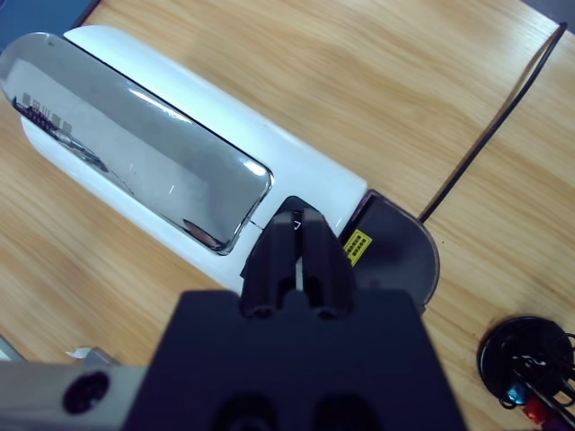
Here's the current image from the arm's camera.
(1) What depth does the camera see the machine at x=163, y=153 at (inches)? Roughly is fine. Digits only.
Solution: 5
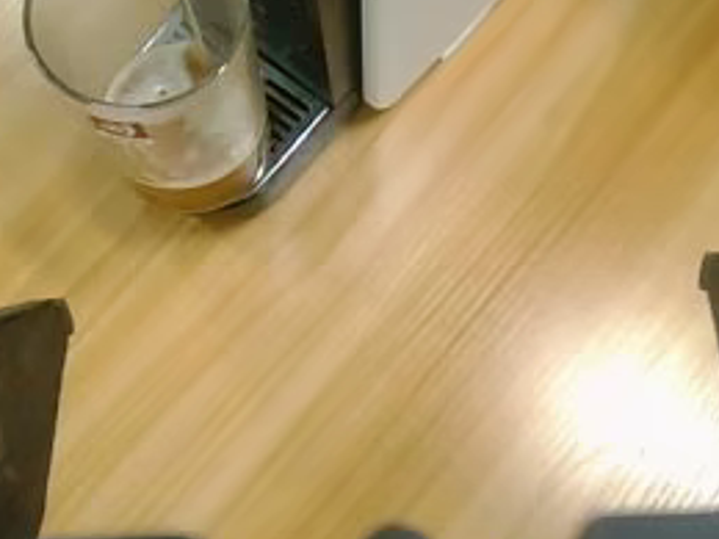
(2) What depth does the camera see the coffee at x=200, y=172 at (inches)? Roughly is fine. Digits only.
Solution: 12
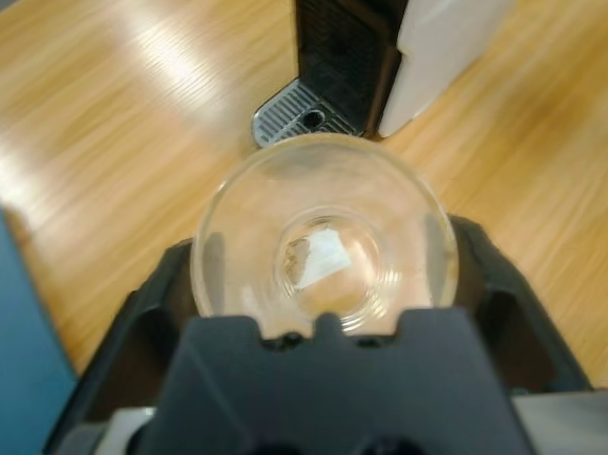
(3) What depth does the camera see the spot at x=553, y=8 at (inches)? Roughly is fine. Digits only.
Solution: 15
